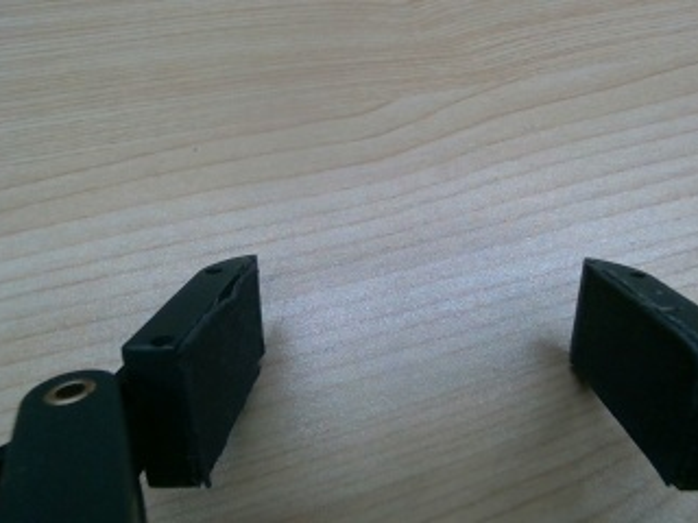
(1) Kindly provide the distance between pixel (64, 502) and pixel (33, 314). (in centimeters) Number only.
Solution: 8.5
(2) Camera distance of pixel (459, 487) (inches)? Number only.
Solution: 3.7
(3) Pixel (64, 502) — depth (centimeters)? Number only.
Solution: 4.7
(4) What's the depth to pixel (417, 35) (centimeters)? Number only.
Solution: 16.2
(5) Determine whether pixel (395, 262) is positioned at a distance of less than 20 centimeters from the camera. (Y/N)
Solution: Y
